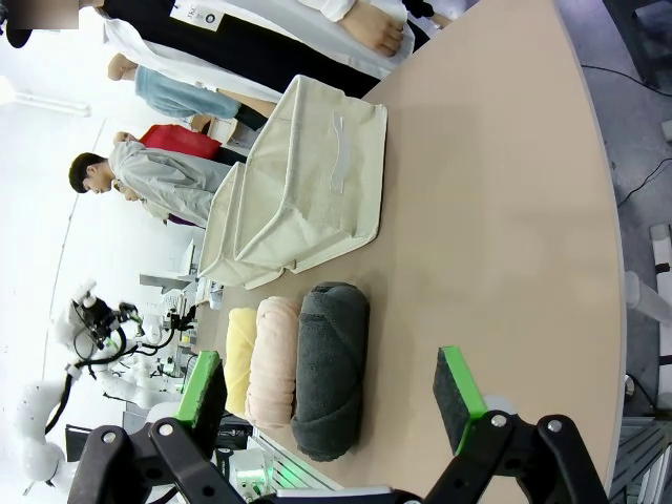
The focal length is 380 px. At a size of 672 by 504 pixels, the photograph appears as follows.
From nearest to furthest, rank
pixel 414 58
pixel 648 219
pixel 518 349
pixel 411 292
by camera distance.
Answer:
pixel 518 349, pixel 411 292, pixel 414 58, pixel 648 219

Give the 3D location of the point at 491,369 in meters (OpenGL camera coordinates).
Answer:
(0.129, -0.091, -0.290)

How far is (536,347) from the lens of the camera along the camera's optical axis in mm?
258

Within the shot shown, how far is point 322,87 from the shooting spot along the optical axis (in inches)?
18.40

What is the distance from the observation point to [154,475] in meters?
0.09

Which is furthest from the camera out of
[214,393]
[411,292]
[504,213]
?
[411,292]

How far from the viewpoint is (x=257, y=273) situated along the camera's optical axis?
30.05 inches

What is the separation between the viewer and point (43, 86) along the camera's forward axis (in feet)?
10.31

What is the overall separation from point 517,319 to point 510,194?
111mm

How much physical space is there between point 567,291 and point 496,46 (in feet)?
0.92

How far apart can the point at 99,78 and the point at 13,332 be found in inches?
121.92

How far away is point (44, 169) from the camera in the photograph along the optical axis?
3.58 metres

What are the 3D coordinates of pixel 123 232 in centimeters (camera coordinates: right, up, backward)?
(-261.3, 32.9, -416.0)

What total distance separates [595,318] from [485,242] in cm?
13.1

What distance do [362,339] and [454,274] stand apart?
0.14 metres

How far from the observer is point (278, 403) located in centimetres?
56.3

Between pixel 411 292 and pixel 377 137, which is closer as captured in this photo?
pixel 411 292

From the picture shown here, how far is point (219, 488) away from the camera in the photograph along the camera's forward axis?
0.07 metres

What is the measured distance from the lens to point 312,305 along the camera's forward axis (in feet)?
1.43

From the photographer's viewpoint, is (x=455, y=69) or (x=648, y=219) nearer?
(x=455, y=69)

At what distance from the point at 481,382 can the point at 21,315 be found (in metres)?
4.98

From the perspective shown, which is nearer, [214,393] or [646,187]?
[214,393]

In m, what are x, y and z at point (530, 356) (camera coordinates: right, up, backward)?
(0.149, -0.074, -0.260)
